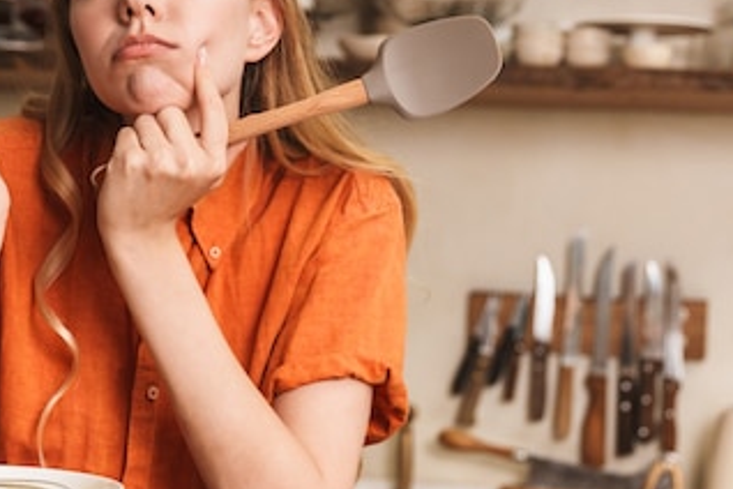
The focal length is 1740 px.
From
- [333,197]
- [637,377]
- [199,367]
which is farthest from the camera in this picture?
[637,377]

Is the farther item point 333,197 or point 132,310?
point 333,197

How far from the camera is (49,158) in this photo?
1566 millimetres

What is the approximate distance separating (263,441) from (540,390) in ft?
4.46

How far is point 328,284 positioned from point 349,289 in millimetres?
18

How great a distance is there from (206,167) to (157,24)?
21 cm

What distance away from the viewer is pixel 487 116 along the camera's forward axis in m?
2.63

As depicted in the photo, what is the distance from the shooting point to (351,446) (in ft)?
4.50

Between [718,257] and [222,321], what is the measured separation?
1253 millimetres

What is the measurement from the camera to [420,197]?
263cm

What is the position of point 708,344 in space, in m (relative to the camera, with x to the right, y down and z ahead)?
(0.50, 0.15, 2.60)

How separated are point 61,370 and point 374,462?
1.19 metres

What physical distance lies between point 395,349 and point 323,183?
0.66ft

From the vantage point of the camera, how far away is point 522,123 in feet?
8.62

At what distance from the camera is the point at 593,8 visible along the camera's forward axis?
2.62m

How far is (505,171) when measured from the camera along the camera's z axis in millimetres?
2629

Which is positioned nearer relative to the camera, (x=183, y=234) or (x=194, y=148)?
(x=194, y=148)

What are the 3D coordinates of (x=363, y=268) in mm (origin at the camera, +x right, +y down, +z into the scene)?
(-3, 20, 1468)

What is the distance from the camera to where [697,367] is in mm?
2600

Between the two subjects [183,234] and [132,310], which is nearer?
[132,310]

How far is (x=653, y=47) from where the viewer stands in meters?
2.46

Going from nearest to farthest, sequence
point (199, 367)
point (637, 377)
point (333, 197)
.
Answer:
1. point (199, 367)
2. point (333, 197)
3. point (637, 377)

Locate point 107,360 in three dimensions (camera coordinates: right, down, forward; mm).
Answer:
(-224, 101, 1490)
